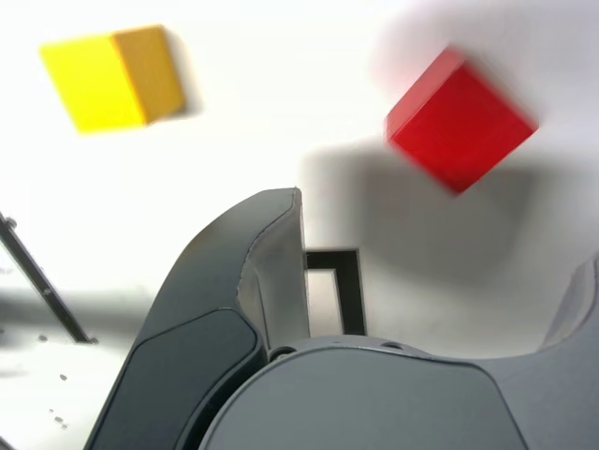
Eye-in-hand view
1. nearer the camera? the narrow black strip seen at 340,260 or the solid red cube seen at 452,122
the solid red cube
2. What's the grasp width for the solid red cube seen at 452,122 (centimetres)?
4.9 centimetres
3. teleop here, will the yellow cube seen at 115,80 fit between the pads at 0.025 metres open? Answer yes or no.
no
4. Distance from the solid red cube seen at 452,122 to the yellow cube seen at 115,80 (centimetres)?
14.1 centimetres
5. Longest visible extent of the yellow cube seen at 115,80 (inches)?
2.1 inches
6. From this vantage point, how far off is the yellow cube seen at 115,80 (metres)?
0.157 metres
